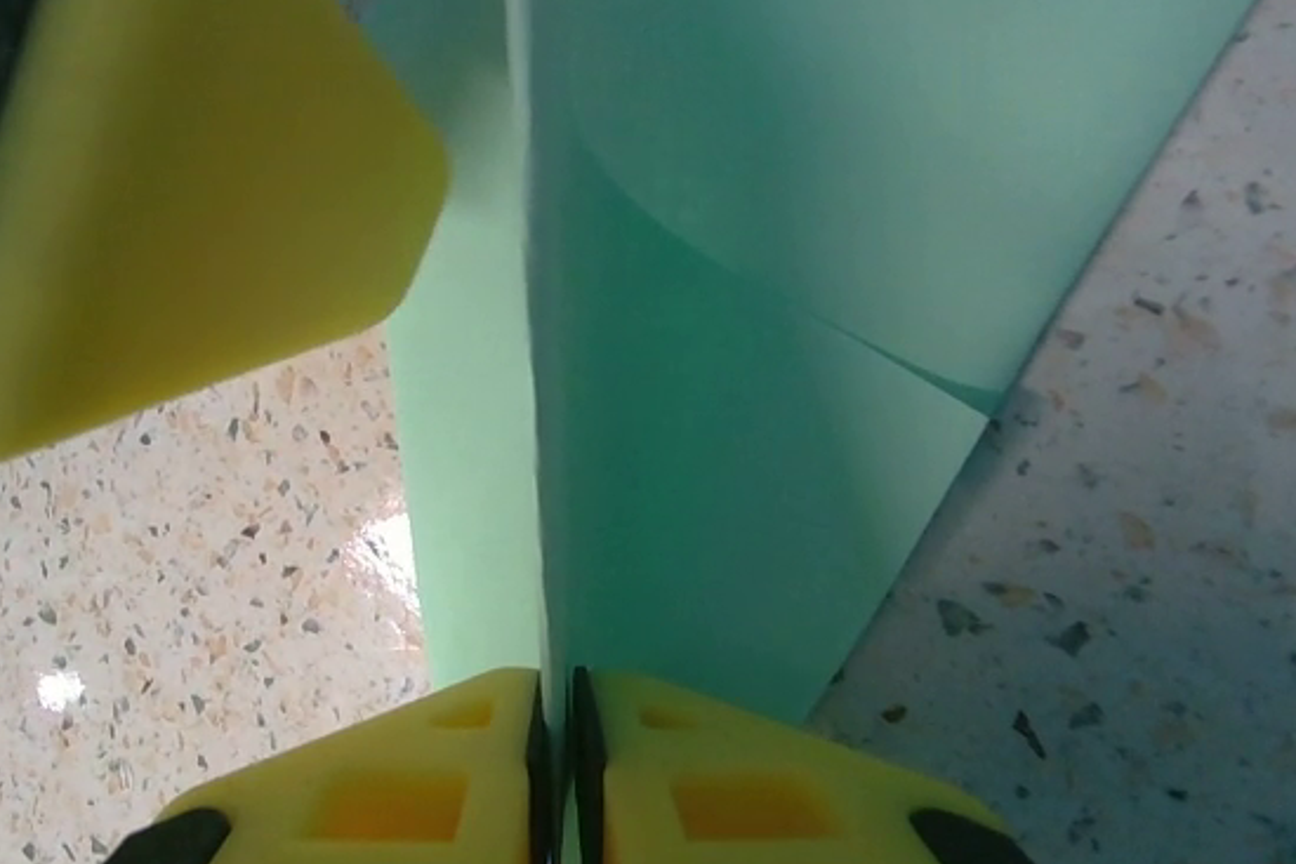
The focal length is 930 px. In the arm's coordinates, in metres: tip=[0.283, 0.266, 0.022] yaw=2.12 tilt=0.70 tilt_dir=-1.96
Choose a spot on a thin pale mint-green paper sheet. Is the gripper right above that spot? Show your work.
Thin pale mint-green paper sheet: pixel (858, 55)
Spot straight below the gripper: (620, 681)
Offset right in the image ≈ 0.030 m
Offset up in the image ≈ 0.067 m
Image right, in the arm's axes = (cos(yaw), sin(yaw)) = (cos(2.12), sin(2.12)) = (-0.522, 0.853)
Image up, in the arm's axes = (-sin(yaw), cos(yaw)) = (-0.853, -0.522)
Move = offset right · image right + offset up · image up = 0.030 · (-0.522, 0.853) + 0.067 · (-0.853, -0.522) = (-0.073, -0.009) m
Goal = tip + move = (0.283, 0.266) + (-0.073, -0.009) = (0.210, 0.257) m
Distance to move = √((-0.073)² + (-0.009)²) = 0.074 m
Lined up (within 0.02 m)? 0.074 ≥ 0.02, so no
